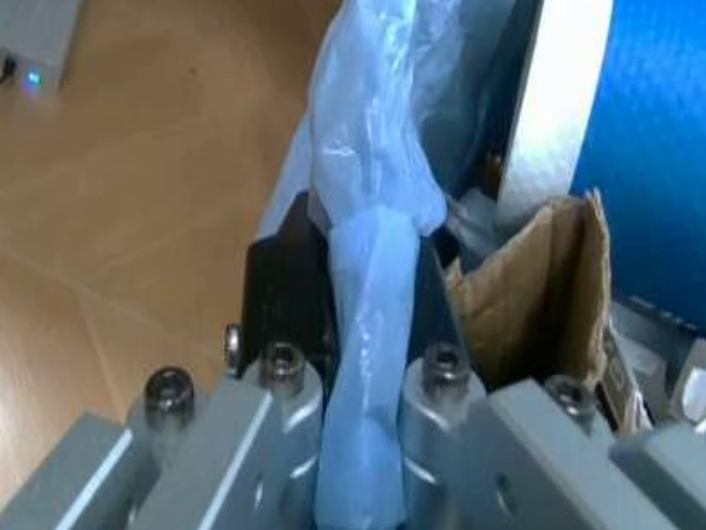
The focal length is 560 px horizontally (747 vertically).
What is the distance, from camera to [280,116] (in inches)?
39.71

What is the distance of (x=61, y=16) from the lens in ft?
2.662

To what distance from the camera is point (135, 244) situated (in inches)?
32.68

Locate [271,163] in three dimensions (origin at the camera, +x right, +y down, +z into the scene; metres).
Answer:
(-0.143, -0.134, 0.965)

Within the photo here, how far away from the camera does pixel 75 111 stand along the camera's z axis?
32.70 inches

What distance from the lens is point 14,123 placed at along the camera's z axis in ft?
2.562

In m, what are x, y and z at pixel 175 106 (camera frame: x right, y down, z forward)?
(-0.303, -0.203, 0.915)

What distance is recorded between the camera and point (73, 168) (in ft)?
2.655

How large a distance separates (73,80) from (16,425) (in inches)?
16.01

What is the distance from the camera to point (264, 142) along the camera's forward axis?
38.63 inches

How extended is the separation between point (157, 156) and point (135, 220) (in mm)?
93

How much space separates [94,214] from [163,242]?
0.356 ft

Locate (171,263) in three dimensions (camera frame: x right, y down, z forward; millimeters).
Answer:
(-284, -2, 851)

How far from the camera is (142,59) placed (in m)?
0.904

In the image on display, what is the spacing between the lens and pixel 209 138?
93.1 centimetres

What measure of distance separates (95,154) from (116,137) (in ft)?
0.132

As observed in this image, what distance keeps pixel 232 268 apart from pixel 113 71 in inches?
12.44
